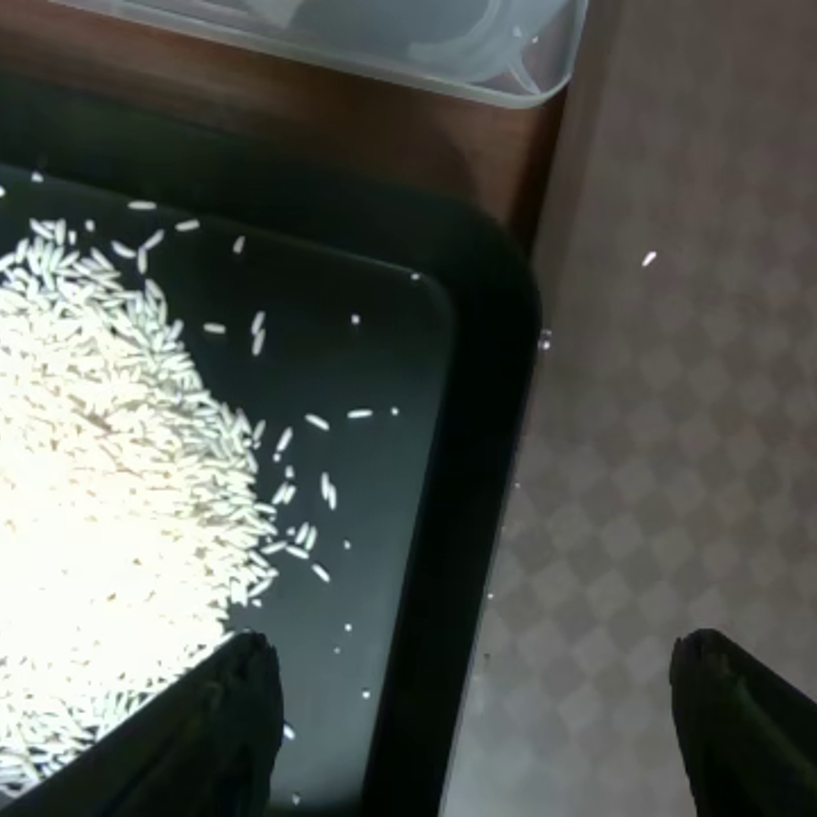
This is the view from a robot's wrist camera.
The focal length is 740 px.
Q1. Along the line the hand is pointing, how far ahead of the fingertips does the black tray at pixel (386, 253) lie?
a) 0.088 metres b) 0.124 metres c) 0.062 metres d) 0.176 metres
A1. b) 0.124 metres

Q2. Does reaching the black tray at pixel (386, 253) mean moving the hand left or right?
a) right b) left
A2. b) left

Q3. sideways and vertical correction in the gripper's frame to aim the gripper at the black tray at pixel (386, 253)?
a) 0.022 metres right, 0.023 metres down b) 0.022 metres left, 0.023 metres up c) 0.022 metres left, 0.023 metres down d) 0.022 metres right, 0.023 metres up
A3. b) 0.022 metres left, 0.023 metres up

